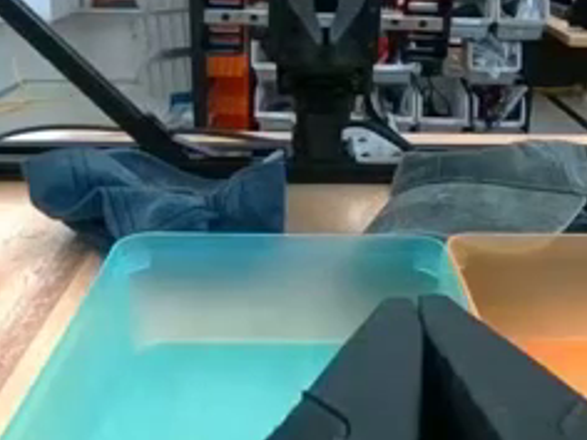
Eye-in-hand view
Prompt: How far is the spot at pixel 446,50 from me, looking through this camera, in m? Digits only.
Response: 2.350

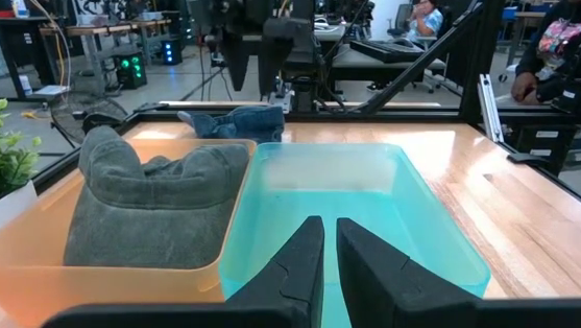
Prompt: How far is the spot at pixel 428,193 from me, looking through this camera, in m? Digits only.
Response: 0.331

